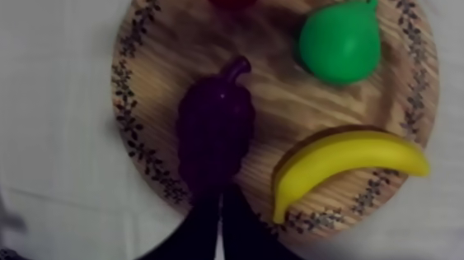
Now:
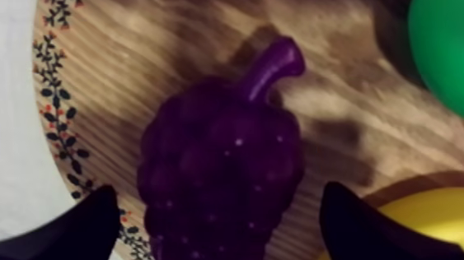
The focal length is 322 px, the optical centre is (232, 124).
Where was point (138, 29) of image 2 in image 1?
[173, 58]
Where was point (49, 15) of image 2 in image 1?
[122, 50]
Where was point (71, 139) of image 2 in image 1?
[132, 119]
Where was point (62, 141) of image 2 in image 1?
[126, 120]
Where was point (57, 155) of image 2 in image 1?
[122, 129]
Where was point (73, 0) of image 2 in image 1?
[138, 42]
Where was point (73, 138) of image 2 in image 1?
[134, 118]
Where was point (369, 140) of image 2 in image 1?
[295, 108]
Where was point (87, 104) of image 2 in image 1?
[144, 99]
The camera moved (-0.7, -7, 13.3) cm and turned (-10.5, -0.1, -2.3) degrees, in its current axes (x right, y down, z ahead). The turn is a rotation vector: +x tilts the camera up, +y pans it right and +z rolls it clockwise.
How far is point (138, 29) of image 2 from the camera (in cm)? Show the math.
Match in image 1: (173, 58)
Lens distortion: too large to triangulate
Estimated depth ≈ 13.8 cm
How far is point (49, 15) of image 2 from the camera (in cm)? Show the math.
Match in image 1: (122, 50)
Lens distortion: too large to triangulate
Estimated depth ≈ 13.6 cm
